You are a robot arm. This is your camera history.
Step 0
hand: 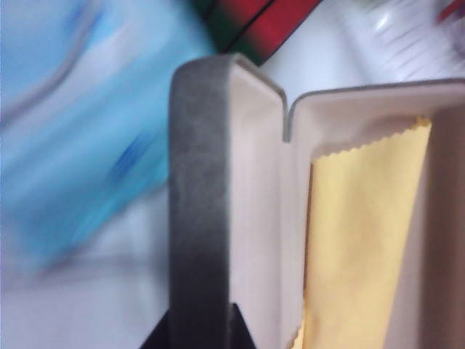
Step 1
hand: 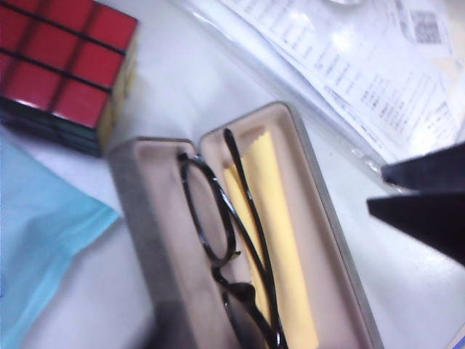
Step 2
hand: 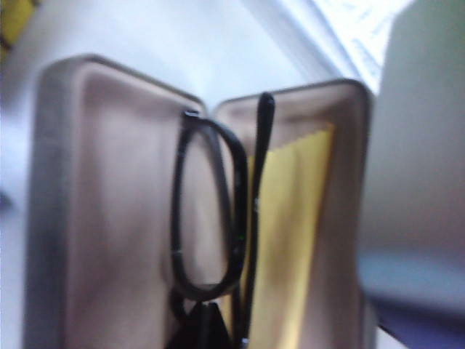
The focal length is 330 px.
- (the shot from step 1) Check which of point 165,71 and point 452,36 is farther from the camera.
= point 452,36
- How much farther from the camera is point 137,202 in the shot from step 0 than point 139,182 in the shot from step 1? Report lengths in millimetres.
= 50
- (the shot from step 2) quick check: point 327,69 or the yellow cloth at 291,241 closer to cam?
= yellow cloth at 291,241
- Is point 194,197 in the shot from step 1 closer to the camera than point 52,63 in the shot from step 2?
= nope
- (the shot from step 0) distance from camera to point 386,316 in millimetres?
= 122
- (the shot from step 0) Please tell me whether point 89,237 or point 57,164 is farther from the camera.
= point 89,237
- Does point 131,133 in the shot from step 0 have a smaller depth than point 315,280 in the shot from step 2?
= nope
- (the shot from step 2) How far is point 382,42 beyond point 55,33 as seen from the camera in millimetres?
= 42
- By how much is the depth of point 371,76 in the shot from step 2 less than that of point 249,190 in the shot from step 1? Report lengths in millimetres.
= 27
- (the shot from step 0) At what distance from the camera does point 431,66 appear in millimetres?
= 278
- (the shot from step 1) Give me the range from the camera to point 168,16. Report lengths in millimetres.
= 214
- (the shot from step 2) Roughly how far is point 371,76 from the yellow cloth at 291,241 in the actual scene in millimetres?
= 100
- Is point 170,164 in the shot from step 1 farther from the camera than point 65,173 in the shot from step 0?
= yep
